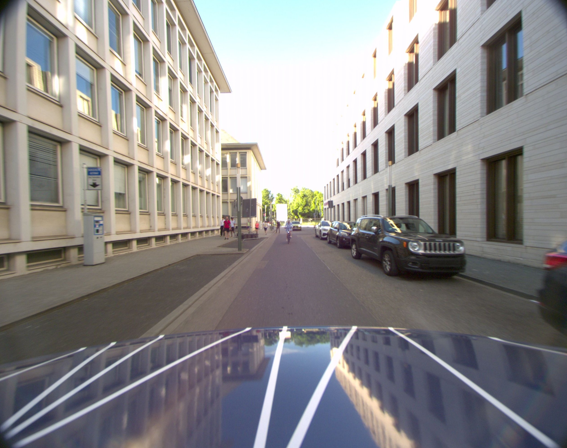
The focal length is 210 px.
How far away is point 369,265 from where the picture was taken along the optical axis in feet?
24.2

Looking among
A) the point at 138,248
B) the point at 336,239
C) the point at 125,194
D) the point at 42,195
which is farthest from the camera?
the point at 336,239

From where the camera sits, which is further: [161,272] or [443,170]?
[443,170]

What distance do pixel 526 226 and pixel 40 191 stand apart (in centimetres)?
1480

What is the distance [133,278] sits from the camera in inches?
230

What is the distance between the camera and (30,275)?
5522 mm

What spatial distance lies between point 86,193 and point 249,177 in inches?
859

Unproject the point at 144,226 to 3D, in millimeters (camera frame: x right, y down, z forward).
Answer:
(-6730, 130, 10038)

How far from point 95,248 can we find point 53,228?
45.7 inches

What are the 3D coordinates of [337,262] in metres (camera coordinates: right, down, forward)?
(2.13, 1.51, 8.10)

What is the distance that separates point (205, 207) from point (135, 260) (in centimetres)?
911

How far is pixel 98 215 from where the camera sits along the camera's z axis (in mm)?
7604

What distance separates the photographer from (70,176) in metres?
6.46

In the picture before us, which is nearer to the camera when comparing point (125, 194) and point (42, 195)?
point (42, 195)

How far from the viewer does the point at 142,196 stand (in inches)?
405

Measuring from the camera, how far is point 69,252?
6.50 m

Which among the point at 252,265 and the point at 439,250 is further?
the point at 252,265

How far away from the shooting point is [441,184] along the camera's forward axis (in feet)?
31.6

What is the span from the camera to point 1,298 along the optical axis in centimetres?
424

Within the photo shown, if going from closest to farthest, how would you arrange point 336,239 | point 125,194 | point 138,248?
point 125,194 < point 138,248 < point 336,239

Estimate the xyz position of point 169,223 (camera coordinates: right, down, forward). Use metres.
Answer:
(-6.61, -0.01, 12.01)

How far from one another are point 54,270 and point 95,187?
268 centimetres

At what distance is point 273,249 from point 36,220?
9.38m
